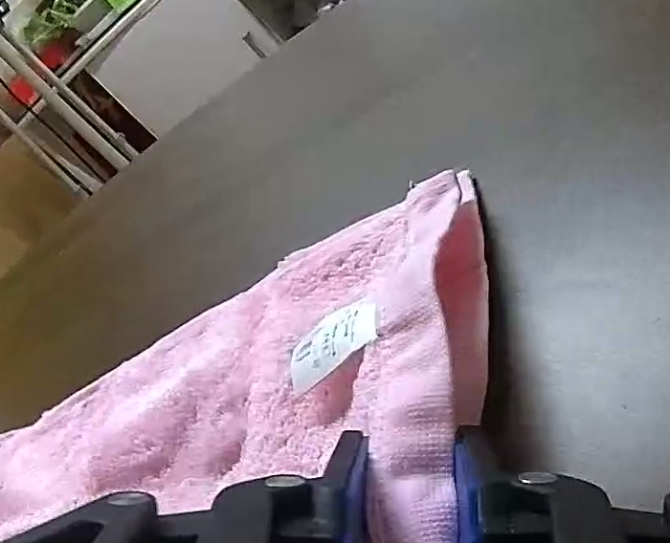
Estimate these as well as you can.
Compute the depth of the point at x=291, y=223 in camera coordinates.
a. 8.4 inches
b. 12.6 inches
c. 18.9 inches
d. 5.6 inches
b
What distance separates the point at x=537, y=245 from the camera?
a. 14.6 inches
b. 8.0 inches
b
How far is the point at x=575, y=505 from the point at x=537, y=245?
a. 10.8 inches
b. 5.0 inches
b
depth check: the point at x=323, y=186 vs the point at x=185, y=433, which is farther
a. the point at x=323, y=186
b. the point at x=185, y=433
a
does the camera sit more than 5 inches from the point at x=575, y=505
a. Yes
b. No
b
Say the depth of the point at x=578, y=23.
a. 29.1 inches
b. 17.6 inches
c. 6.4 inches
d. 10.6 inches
d
